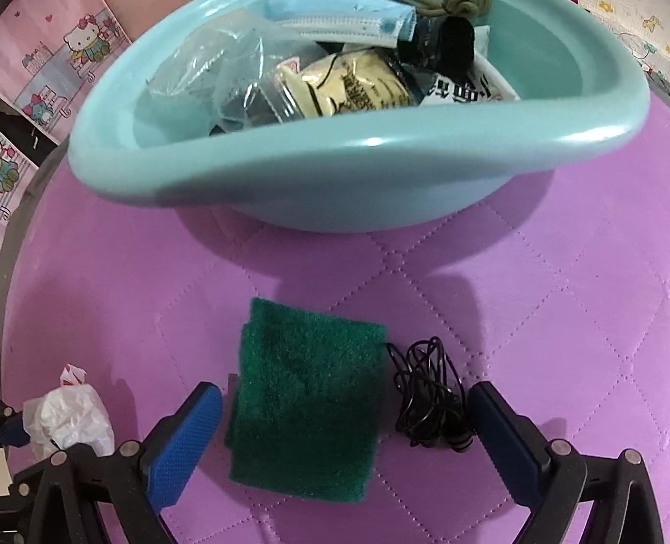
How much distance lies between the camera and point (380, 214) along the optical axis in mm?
102

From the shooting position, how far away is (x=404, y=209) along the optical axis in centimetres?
10.1

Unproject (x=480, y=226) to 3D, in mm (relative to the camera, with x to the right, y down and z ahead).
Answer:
(69, -23, 130)

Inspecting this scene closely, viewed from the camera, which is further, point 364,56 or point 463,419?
point 364,56

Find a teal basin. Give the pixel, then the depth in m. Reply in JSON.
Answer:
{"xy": [352, 156], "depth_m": 0.038}

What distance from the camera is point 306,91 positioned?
0.345ft

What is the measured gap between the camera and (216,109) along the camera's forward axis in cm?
11.8

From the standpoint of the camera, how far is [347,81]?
11.7 centimetres

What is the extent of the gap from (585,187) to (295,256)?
0.17m

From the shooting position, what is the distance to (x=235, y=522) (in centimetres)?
10.0

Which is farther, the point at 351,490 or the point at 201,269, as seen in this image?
the point at 201,269

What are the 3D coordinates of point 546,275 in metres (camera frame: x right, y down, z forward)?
(0.098, -0.001, 0.114)

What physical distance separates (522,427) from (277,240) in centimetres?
13.2

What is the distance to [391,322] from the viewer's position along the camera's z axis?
0.12 m

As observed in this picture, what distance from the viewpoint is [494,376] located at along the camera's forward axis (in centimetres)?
10.4

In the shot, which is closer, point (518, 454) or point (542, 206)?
point (518, 454)

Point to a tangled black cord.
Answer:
(428, 405)

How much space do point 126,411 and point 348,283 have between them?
15.0cm

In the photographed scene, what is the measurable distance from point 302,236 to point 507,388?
0.12m
